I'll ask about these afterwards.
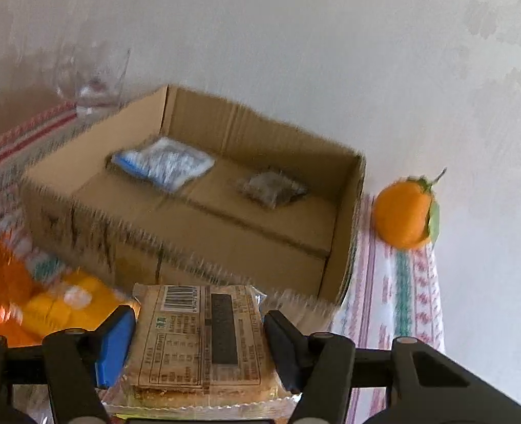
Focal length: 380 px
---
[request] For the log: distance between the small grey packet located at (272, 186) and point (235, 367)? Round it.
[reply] Straight-line distance, the small grey packet located at (272, 186) to point (235, 367): 29 cm.
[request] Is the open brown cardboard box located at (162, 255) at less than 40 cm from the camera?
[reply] yes
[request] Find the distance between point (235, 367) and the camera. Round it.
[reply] The estimated depth of point (235, 367) from the camera is 12 cm.
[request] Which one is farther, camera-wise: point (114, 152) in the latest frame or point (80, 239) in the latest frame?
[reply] Between point (114, 152) in the latest frame and point (80, 239) in the latest frame, the one lying at greater depth is point (114, 152) in the latest frame.
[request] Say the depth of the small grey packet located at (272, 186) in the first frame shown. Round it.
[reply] In camera coordinates, the small grey packet located at (272, 186) in the first frame shown has a depth of 40 cm.
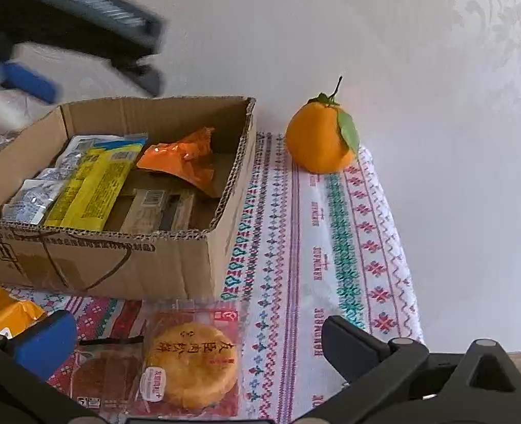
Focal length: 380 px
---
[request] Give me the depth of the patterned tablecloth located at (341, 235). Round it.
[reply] The distance between the lens and the patterned tablecloth located at (341, 235) is 34 cm.
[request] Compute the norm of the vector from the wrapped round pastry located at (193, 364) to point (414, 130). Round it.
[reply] Measured in 3D, the distance from the wrapped round pastry located at (193, 364) to point (414, 130) is 42 cm.
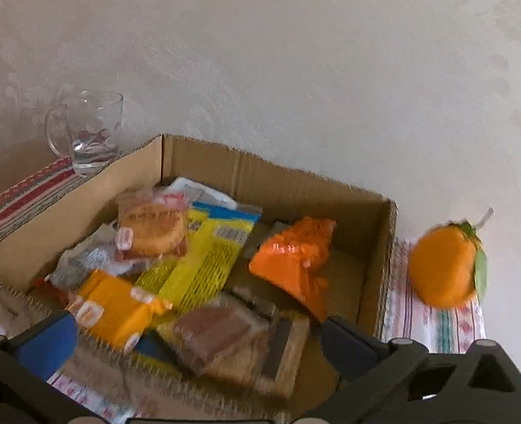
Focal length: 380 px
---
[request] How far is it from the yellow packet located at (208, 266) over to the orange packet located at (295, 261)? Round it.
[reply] The actual distance between the yellow packet located at (208, 266) and the orange packet located at (295, 261) is close to 7 cm.
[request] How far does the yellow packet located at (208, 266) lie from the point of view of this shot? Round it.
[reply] The yellow packet located at (208, 266) has a depth from the camera of 29 cm.
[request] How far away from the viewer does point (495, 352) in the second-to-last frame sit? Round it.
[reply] From where the picture was taken, point (495, 352) in the second-to-last frame is about 8 cm away.
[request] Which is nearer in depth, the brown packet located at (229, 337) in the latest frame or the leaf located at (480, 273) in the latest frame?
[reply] Between the leaf located at (480, 273) in the latest frame and the brown packet located at (229, 337) in the latest frame, the nearer to the camera turns out to be the brown packet.
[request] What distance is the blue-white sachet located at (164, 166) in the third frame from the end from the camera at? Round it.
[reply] Judging by eye, the blue-white sachet located at (164, 166) in the third frame from the end is 38 cm from the camera.
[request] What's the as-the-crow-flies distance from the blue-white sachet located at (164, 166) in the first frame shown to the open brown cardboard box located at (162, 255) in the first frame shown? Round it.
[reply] The distance from the blue-white sachet located at (164, 166) in the first frame shown to the open brown cardboard box located at (162, 255) in the first frame shown is 17 cm.
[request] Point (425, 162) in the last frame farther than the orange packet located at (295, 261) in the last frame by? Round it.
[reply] Seen from the camera, point (425, 162) in the last frame lies further off than the orange packet located at (295, 261) in the last frame by about 9 cm.
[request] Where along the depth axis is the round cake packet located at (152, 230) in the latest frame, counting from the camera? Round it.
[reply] The estimated depth of the round cake packet located at (152, 230) in the latest frame from the camera is 30 cm.
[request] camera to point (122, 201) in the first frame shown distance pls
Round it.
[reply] Along the camera's viewing axis, point (122, 201) in the first frame shown is 34 cm out.
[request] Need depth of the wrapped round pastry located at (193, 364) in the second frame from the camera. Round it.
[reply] The camera's distance to the wrapped round pastry located at (193, 364) in the second frame comes out to 20 cm.
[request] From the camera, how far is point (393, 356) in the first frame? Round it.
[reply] From the lens, point (393, 356) in the first frame is about 8 cm away.
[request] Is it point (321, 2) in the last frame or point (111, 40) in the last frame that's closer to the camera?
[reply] In the depth comparison of point (321, 2) in the last frame and point (111, 40) in the last frame, the closer one is point (321, 2) in the last frame.
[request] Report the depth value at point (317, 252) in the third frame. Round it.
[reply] The z-distance from the camera to point (317, 252) in the third frame is 31 cm.
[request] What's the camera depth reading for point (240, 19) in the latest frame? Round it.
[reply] The distance between the lens and point (240, 19) in the latest frame is 37 cm.
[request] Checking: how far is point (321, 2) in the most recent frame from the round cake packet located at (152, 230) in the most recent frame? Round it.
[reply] The round cake packet located at (152, 230) in the most recent frame lies at a distance from point (321, 2) in the most recent frame of about 27 cm.
